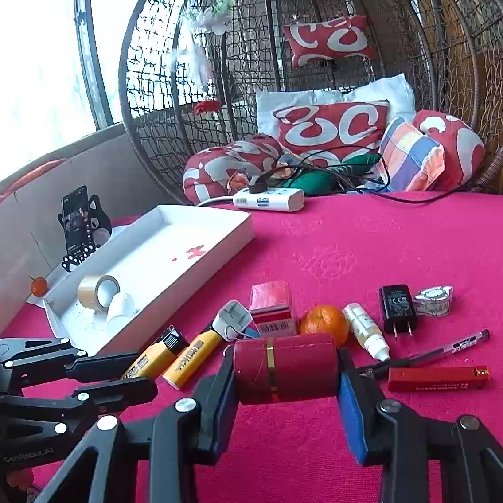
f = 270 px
> With image rows numbered from the top starting at zero, is the row number of the tape smaller than that of the red cylinder located at [296, 367]?
Yes
> If you nudge a selection box from the red cylinder located at [296, 367] to the tape on this image using arrow keys, do you press left or right?
Left
> Seen from the reverse side of a transparent slide of this photo, which side of the tape is the white bottle located at [365, 329] on: left or right?
Left
> Once the picture is rotated 180 degrees, which would have the smaller top-origin y pixel value, the red cylinder located at [296, 367] or the tape?
The red cylinder
